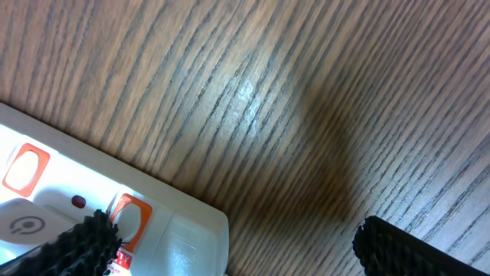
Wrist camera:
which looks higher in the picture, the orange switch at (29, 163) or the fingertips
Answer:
the orange switch at (29, 163)
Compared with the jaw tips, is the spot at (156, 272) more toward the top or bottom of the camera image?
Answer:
bottom
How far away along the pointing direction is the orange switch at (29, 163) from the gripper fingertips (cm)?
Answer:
2.4 cm
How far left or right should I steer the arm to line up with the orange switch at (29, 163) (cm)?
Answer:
9.7 cm left
